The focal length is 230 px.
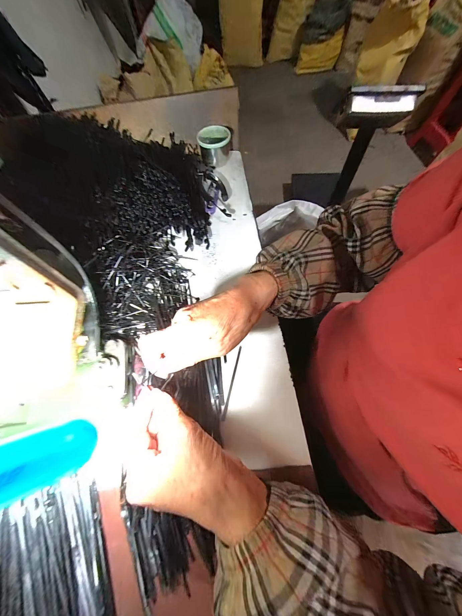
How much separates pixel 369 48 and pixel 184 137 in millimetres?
1901

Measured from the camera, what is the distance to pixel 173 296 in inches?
14.37

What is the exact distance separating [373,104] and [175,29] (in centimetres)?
188.9

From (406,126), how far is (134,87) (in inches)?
75.15

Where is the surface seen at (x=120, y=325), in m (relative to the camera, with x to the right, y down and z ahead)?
(-0.170, 0.028, 0.348)

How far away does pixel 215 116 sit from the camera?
1.559 feet

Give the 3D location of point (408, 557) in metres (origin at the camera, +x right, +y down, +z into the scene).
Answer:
(0.332, 0.467, 0.423)

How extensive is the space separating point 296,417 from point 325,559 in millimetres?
143

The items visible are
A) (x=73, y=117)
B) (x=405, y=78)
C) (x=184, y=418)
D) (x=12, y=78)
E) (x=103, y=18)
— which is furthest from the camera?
(x=405, y=78)

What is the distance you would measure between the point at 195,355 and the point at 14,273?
0.15 metres

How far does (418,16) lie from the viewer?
1405 mm

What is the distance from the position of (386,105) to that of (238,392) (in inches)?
40.31

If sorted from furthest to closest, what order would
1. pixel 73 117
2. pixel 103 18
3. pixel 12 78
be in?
pixel 103 18, pixel 12 78, pixel 73 117

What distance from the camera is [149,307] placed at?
363mm

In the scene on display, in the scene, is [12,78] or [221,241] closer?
[221,241]

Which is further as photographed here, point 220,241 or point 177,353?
point 220,241

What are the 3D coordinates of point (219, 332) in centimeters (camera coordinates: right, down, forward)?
(-1.1, 2.3, 21.5)

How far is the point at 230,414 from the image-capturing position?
0.29m

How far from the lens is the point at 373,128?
0.89 m

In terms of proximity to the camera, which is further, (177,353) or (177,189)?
(177,189)

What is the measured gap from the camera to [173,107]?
1.486ft

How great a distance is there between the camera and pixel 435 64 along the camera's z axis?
1735mm

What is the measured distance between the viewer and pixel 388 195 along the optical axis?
25.9 cm
